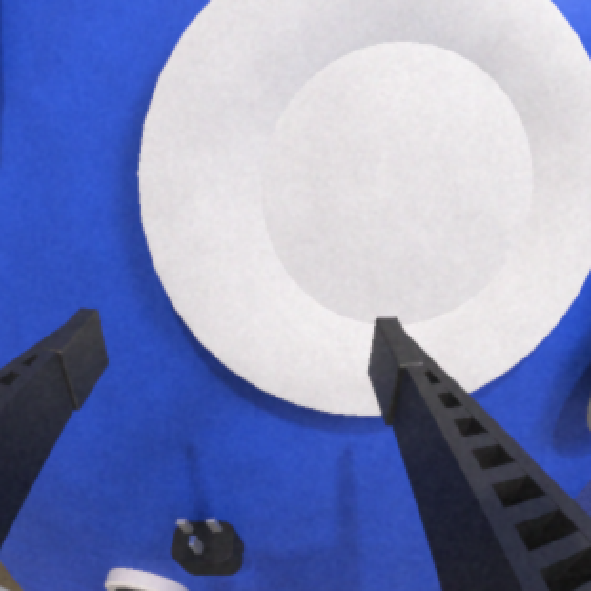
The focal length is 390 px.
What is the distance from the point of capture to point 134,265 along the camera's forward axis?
161mm

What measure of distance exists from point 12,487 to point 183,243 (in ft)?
0.349

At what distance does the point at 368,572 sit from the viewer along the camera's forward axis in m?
0.310

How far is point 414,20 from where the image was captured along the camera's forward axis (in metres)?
0.113

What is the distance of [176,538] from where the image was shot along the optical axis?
0.239 metres

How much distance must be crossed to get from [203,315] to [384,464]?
0.153 m

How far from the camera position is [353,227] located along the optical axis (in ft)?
0.501

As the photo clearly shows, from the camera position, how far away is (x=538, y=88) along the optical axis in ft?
0.405

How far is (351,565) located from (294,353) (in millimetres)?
266

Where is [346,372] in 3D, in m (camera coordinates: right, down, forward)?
(0.023, 0.036, 0.176)

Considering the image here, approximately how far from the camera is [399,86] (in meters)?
0.128

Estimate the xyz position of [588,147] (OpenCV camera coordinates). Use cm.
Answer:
(13.5, -6.0, 13.2)

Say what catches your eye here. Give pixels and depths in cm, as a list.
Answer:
- plate (374, 164): 14.2 cm
- plug (208, 550): 22.8 cm

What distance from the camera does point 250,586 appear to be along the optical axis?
1.040ft
